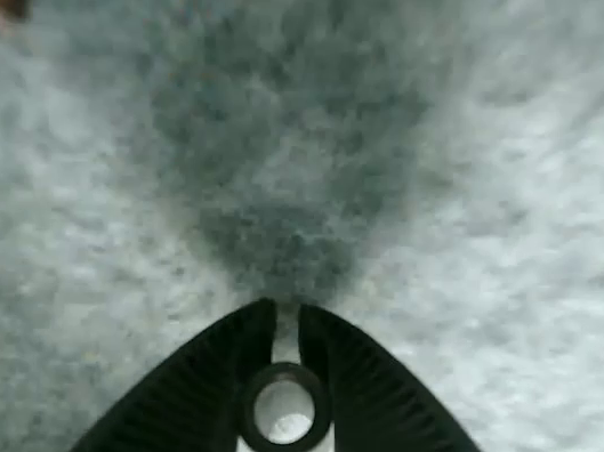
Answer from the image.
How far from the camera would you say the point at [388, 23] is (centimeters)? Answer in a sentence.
The z-distance from the camera to the point at [388, 23] is 10 cm.

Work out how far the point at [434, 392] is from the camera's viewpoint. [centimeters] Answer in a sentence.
Looking through the camera, the point at [434, 392] is about 14 cm away.

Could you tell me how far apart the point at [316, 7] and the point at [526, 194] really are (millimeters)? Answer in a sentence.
The estimated distance from the point at [526, 194] to the point at [316, 7] is 62 mm.

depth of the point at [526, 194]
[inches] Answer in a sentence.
The distance from the camera to the point at [526, 194] is 5 in.

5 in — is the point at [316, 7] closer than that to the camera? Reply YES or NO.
YES.

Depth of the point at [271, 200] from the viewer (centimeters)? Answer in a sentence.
Measured from the camera, the point at [271, 200] is 12 cm away.

